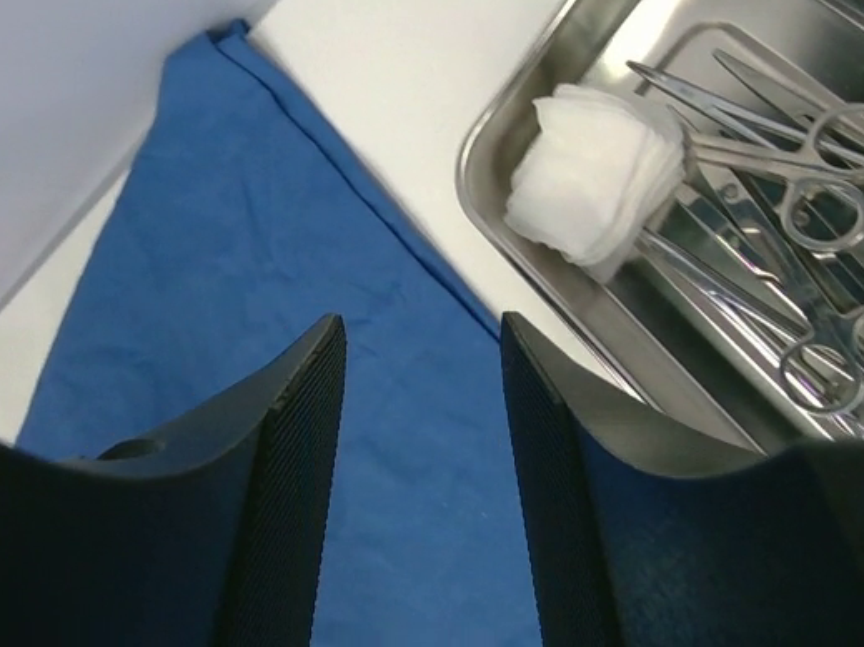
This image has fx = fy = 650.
[request] How far past the fingertips, in the pointing direction, is the tray near 510,167, in mm?
[reply] 148 mm
[request] Sideways distance, fingertips to the tray near 510,167, in mm?
[reply] right: 40 mm
